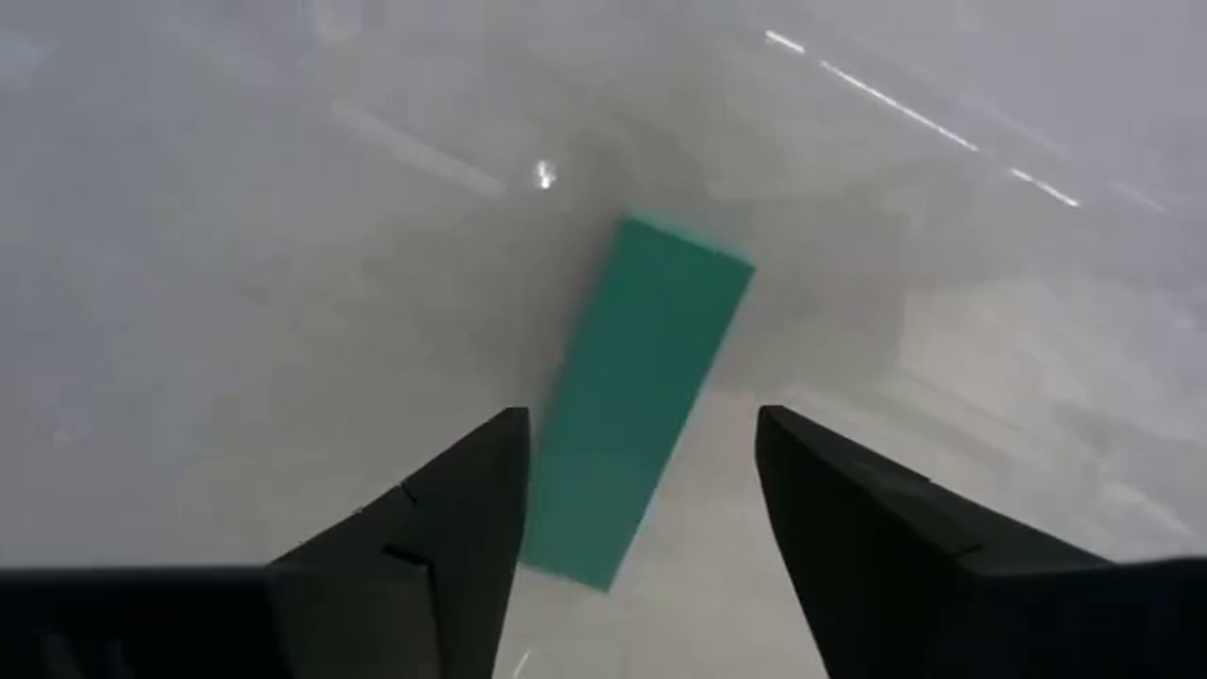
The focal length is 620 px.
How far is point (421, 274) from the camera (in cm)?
12.8
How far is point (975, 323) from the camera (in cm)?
12.4
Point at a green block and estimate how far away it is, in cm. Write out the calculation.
Pixel: (672, 283)
Opposite edges: (559, 379), (680, 431)
Span in the image = sqrt((680 - 559)**2 + (431 - 379)**2) = 132 px
Actual span ~ 2.5 cm
Depth = focal length * actual span / span in the image = 620 * 2.5 / 132 = 11.7 cm
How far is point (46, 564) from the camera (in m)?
0.157
